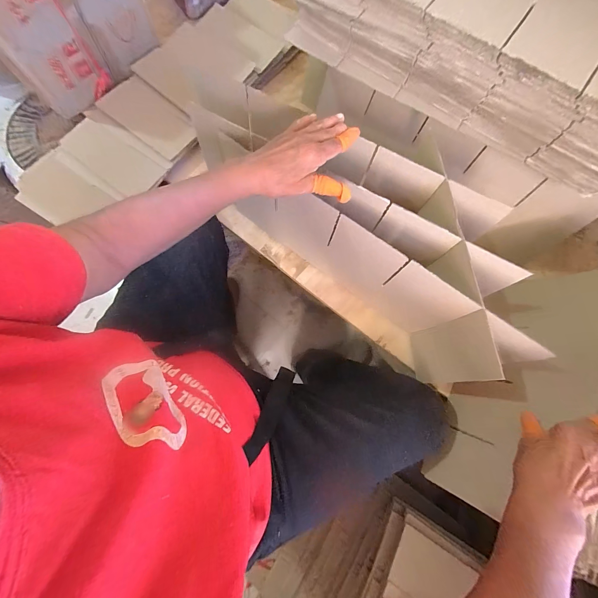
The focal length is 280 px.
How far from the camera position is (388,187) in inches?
18.11

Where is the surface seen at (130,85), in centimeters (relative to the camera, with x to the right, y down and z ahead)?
(-35.7, -45.2, 60.3)

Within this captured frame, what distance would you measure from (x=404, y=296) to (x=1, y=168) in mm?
1015

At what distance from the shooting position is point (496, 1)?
417 mm

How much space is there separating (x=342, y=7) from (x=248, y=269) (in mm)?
664

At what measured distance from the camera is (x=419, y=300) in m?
0.432

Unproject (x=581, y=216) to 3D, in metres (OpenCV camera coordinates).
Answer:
(0.459, -0.135, 0.462)

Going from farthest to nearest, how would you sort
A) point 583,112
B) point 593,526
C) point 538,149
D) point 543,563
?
1. point 538,149
2. point 583,112
3. point 593,526
4. point 543,563

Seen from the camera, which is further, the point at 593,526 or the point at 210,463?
the point at 593,526

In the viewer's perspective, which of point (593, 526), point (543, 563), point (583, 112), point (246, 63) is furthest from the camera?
point (246, 63)

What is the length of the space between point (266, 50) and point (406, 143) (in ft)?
1.302

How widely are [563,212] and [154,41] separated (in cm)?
86.7

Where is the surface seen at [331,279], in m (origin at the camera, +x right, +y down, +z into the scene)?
(0.063, -0.039, 0.558)

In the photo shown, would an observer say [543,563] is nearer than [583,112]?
Yes

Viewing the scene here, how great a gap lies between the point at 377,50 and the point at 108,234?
0.461m

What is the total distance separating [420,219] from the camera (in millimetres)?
390

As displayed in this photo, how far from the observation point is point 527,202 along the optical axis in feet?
1.620

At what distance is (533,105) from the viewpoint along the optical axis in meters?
0.370

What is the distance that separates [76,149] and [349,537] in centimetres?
100.0

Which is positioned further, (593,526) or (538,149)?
(538,149)

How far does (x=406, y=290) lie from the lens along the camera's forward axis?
436 mm

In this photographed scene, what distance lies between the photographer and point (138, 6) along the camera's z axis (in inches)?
21.96

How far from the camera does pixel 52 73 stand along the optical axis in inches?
20.86
